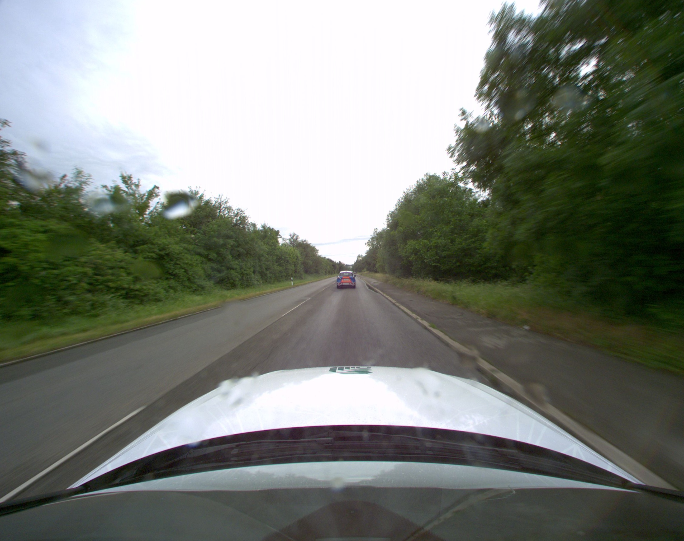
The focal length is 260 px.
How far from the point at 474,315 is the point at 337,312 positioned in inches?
173

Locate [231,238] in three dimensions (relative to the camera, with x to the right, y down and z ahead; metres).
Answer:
(-11.31, -2.89, 25.01)

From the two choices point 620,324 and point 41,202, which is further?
point 41,202

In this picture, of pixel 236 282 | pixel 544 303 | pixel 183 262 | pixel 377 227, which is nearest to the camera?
pixel 544 303

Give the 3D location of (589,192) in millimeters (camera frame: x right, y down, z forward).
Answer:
(4150, -1284, 4384)

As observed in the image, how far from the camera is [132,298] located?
496 inches

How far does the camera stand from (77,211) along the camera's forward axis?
511 inches

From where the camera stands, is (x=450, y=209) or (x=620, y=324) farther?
(x=450, y=209)

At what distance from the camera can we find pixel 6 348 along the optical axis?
6285 mm

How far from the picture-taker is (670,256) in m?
4.02

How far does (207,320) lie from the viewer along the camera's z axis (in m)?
9.22

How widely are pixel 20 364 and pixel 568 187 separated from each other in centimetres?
1050

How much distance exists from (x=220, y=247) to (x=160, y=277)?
7.78 metres

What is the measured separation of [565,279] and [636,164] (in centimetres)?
336

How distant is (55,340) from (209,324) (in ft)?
11.6

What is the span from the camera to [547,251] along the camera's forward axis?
4474 mm

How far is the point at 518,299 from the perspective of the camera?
6771 millimetres

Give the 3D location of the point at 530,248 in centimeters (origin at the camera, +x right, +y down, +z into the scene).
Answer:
(339, -36, 471)

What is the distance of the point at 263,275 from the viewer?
106ft

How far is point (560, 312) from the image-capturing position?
17.0ft

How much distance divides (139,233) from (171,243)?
5.84ft

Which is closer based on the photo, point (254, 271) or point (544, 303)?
point (544, 303)

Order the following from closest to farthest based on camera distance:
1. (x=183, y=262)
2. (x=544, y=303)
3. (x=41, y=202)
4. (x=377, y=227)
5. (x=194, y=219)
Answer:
1. (x=544, y=303)
2. (x=41, y=202)
3. (x=183, y=262)
4. (x=194, y=219)
5. (x=377, y=227)
